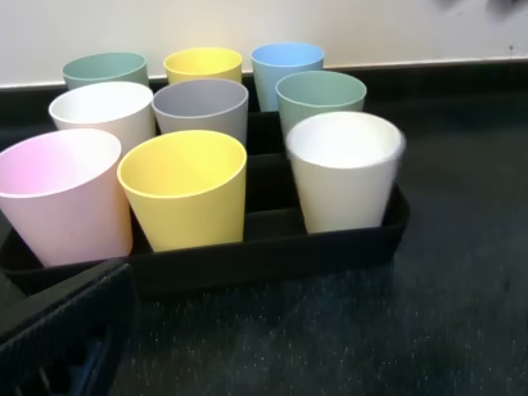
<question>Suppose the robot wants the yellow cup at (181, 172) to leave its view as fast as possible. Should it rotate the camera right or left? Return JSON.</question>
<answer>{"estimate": "right"}</answer>
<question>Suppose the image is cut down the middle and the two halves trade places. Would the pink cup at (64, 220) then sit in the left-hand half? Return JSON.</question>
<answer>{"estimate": "no"}</answer>
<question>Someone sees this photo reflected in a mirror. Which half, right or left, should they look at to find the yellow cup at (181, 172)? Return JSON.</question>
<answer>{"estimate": "right"}</answer>
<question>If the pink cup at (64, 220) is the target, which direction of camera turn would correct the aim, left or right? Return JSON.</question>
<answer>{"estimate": "left"}</answer>
